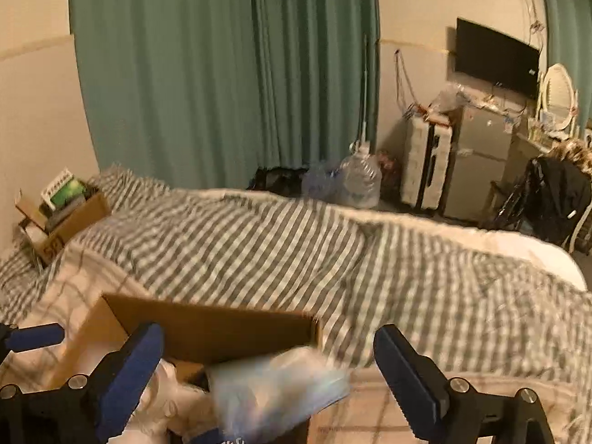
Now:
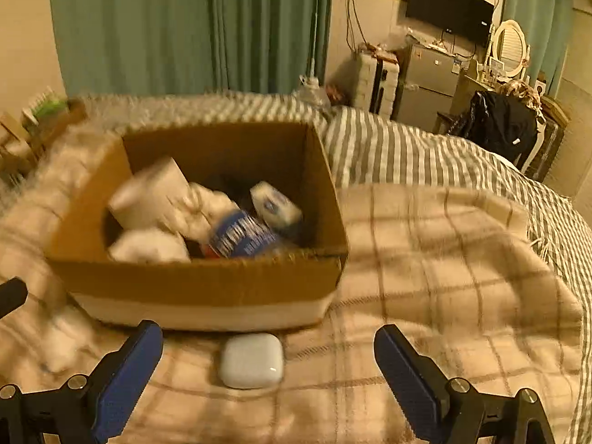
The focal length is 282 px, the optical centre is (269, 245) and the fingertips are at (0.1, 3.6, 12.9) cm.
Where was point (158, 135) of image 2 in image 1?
[141, 303]
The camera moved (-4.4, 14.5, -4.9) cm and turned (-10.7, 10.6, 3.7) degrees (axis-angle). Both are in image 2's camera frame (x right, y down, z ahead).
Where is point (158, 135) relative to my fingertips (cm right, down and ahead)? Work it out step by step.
Match in image 1: (141, 303)
Lens distortion: too large to triangulate
Depth ≈ 27.8 cm
Right of the camera ≈ -12.3 cm
Down from the camera ≈ -12.2 cm
From the fingertips = (right, down, depth) - fingertips = (-12.3, -12.2, 27.8) - (0.1, 3.6, 12.9) = (-12.4, -15.8, 14.9) cm
Between the fingers? no
